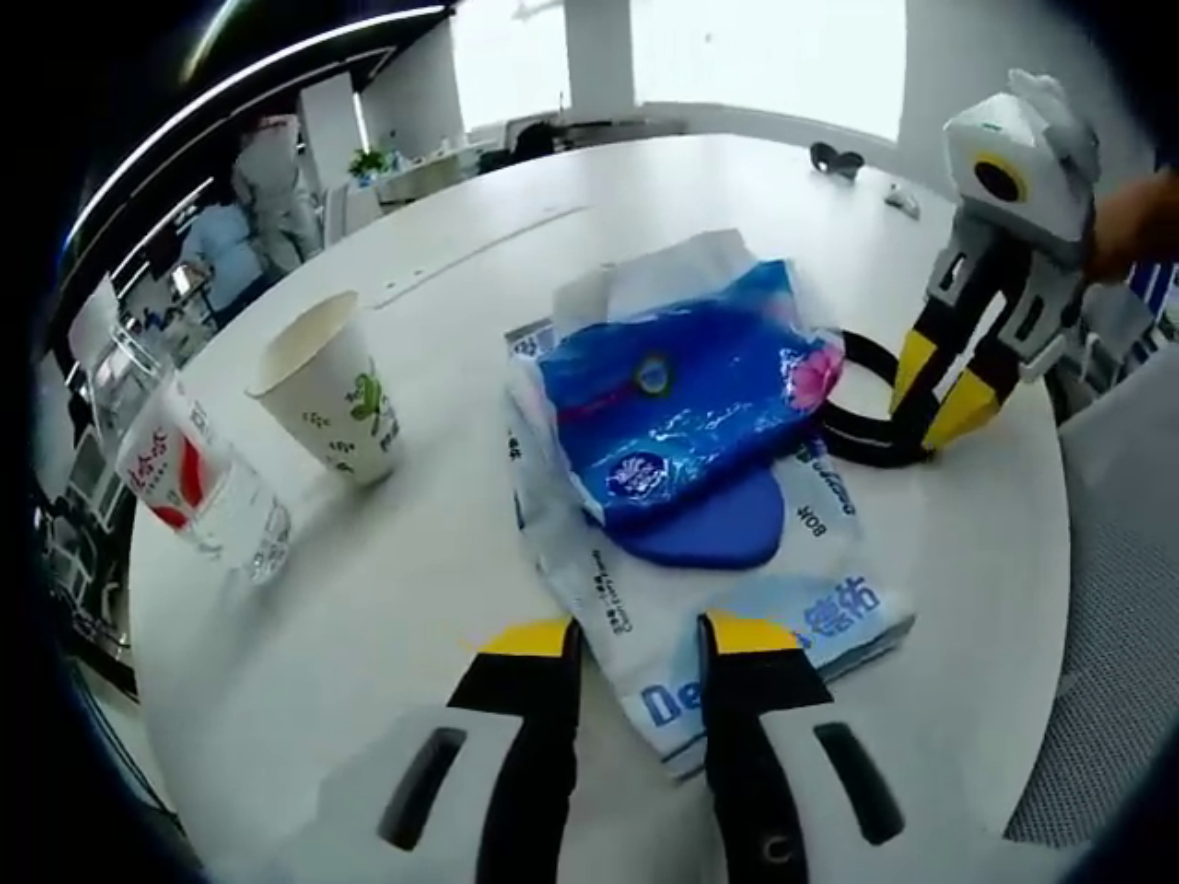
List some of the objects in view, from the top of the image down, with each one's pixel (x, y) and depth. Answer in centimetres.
1. small white object: [901, 199], 51.1 cm
2. white paper cup: [319, 378], 11.6 cm
3. blue plastic packet: [649, 409], 15.3 cm
4. blue silicone object: [737, 525], 13.6 cm
5. white plastic bag: [636, 617], 12.2 cm

